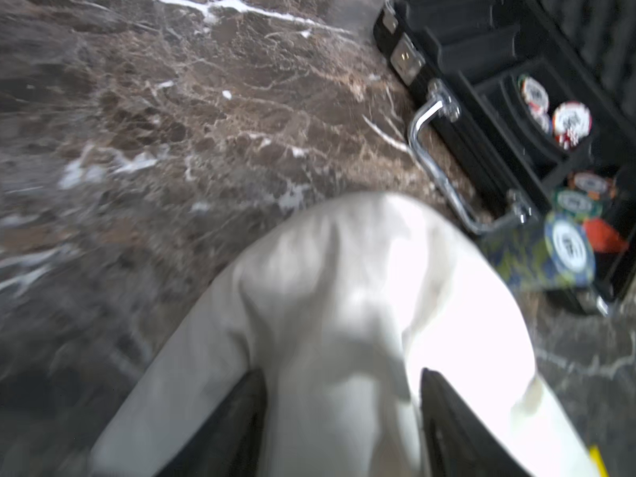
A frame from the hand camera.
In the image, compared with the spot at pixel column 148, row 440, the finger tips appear higher.
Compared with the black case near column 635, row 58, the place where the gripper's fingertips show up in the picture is lower.
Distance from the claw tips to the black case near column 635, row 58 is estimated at 16 inches.
